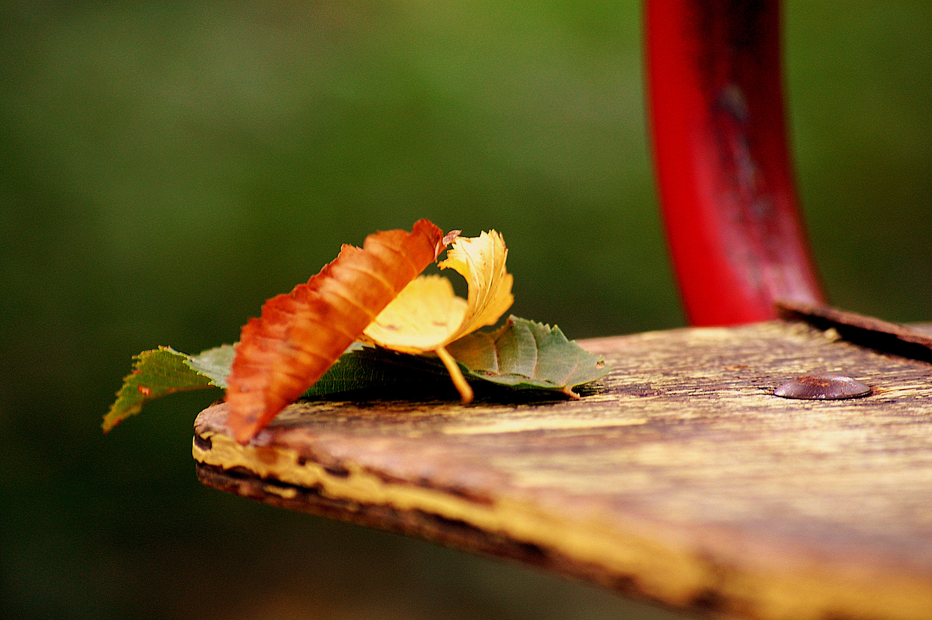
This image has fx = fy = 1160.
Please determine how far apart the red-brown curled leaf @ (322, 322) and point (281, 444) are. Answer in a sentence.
The estimated distance from point (281, 444) to the red-brown curled leaf @ (322, 322) is 2.4 cm.
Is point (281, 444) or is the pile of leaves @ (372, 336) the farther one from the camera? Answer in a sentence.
From the camera's viewpoint, the farther of point (281, 444) and the pile of leaves @ (372, 336) is the pile of leaves @ (372, 336).
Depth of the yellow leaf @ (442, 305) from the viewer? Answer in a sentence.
In camera coordinates, the yellow leaf @ (442, 305) has a depth of 26.2 cm.
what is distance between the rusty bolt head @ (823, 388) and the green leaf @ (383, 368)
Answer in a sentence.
The vector from the rusty bolt head @ (823, 388) to the green leaf @ (383, 368) has a length of 9.0 cm.
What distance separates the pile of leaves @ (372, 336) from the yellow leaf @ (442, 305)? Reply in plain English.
Straight-line distance, the pile of leaves @ (372, 336) to the yellow leaf @ (442, 305): 2.9 cm.
